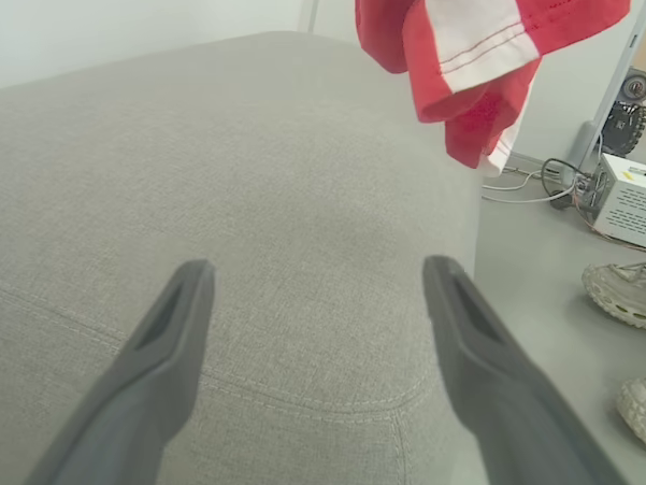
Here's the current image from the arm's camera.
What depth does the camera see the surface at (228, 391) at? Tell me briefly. Close to 29.4 cm.
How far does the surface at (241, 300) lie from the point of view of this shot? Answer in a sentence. It's roughly 32.4 cm from the lens.
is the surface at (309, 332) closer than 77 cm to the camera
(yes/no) yes
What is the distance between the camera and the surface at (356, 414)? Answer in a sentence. The depth is 29.5 cm.
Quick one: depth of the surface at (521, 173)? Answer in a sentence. The camera is 150.4 cm from the surface at (521, 173).
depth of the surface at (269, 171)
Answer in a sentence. That's 44.9 cm.
